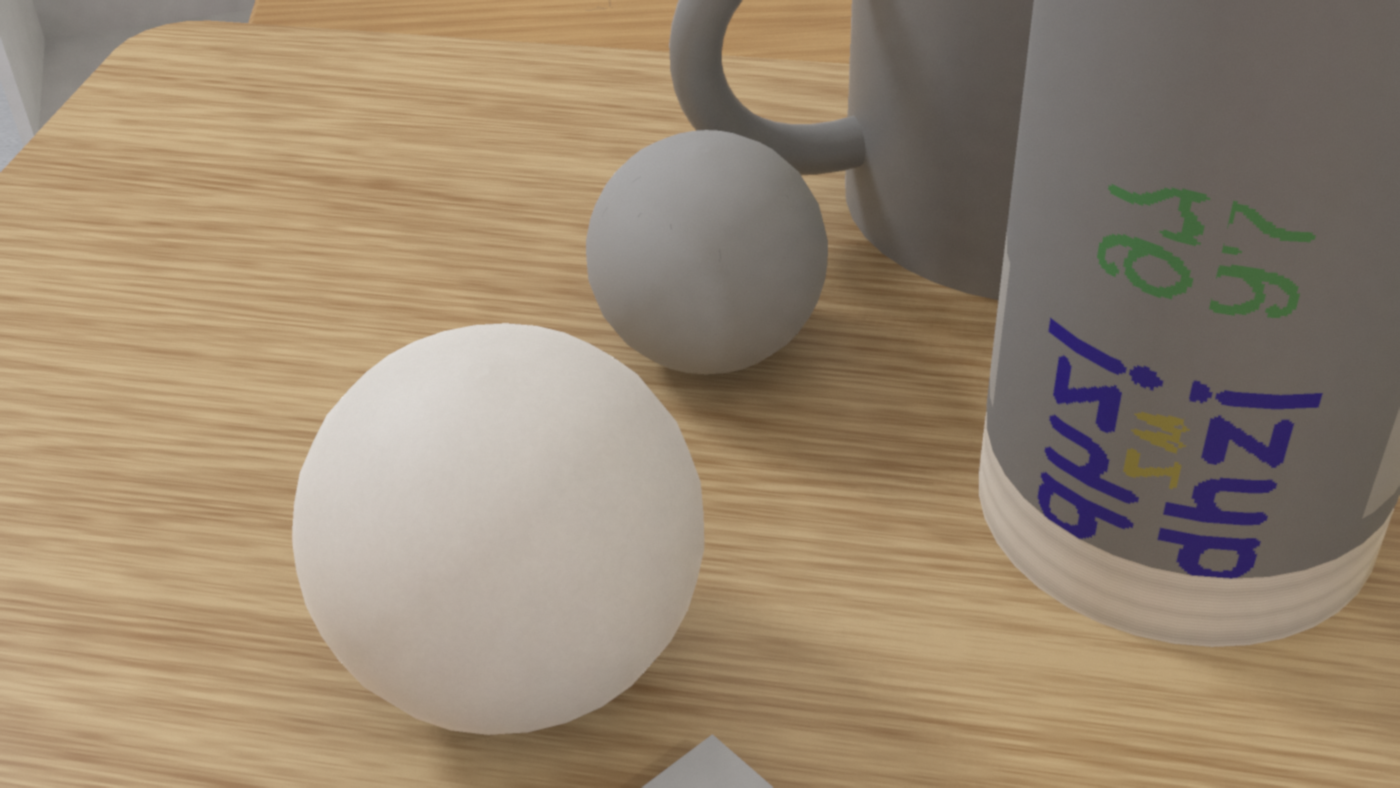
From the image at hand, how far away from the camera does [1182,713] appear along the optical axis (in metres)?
0.234

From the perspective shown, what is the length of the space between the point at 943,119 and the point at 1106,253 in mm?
88

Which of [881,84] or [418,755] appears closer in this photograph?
[418,755]

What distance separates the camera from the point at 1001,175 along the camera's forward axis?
29.2cm

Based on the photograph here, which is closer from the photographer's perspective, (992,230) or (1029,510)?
(1029,510)

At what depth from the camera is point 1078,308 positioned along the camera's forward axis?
0.218m

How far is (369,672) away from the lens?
0.690 feet

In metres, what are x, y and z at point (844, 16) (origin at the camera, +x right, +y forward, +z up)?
(0.036, 0.401, 0.094)

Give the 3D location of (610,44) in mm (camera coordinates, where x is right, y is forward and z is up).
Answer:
(-22, 394, 85)

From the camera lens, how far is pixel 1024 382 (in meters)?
0.237

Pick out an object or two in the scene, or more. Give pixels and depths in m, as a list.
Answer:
- ball [706,252]: 0.266 m

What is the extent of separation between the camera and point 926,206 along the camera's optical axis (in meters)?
0.305

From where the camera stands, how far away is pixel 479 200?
0.340 m

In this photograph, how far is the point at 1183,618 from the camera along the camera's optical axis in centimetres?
24.0

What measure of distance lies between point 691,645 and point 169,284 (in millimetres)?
141

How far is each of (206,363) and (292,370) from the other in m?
0.017

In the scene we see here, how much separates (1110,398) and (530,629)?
85 millimetres

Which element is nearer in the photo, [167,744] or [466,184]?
[167,744]
